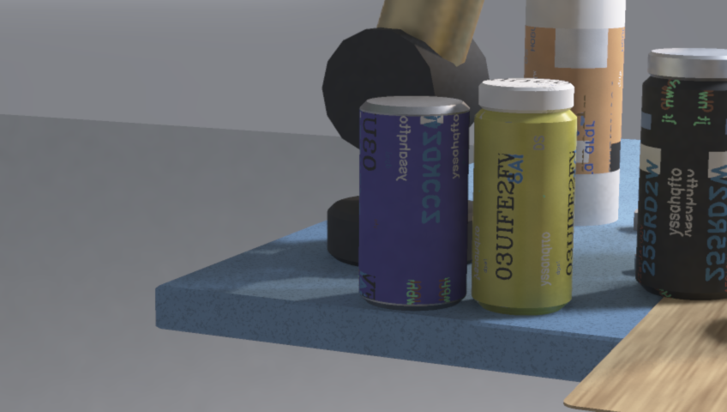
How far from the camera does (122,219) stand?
14.495ft

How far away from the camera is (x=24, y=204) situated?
463.7 centimetres

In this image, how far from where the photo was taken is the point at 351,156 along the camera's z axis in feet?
18.45

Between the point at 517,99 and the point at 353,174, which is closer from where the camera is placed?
the point at 517,99

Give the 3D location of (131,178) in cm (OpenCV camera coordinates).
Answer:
(-76.0, -9.1, 512.8)

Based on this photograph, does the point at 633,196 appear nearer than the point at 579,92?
No

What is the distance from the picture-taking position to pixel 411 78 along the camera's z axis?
1015 mm

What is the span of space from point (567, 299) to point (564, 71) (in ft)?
0.96

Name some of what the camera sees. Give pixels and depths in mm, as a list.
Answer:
- jar [524,196]: 903 mm

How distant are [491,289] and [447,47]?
189 mm

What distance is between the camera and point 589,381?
0.78m

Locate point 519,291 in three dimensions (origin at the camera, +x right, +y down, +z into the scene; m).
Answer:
(0.091, 0.050, 0.913)

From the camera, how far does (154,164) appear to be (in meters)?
5.42

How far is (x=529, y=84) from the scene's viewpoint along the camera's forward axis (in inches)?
35.89

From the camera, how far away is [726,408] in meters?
0.74

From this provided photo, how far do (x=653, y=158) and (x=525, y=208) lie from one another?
99 millimetres

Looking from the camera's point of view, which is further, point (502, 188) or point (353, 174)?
point (353, 174)

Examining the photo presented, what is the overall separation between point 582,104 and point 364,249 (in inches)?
12.12
